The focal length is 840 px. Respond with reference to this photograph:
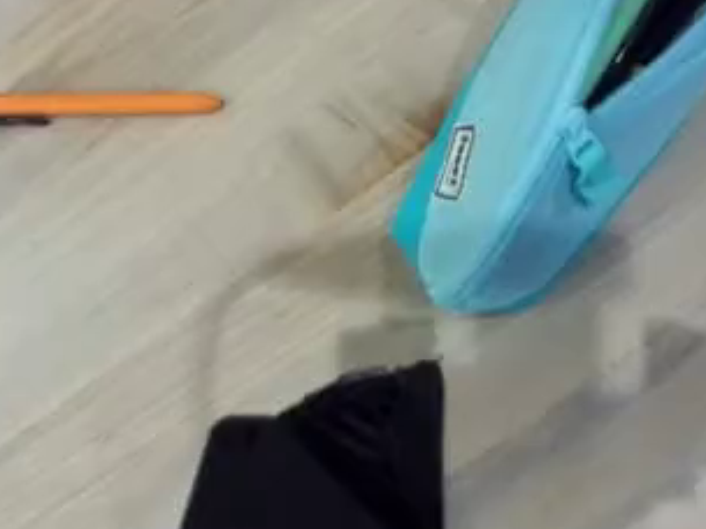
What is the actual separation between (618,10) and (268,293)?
0.202 meters

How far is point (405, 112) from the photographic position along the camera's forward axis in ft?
1.352

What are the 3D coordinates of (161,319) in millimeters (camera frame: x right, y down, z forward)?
(-91, 27, 416)

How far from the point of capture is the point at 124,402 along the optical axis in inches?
16.34

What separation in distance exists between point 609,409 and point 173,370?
21.1cm

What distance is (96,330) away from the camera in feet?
1.372

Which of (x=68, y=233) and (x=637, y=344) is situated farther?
(x=68, y=233)

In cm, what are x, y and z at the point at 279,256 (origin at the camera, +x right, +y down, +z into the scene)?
(-3.4, -0.3, 41.3)

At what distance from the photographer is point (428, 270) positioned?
0.369 m

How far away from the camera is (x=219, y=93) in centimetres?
42.0

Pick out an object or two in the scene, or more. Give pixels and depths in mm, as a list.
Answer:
- orange pen (70, 105): 418 mm
- bag (604, 93): 332 mm

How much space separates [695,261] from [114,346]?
28.2 cm

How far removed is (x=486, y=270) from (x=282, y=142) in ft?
0.444

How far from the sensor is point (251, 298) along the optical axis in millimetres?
413

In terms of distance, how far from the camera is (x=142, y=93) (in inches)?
16.48

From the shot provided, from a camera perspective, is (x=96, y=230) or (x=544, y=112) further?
(x=96, y=230)

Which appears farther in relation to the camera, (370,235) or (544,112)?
(370,235)

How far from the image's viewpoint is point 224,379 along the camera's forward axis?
41.2 cm
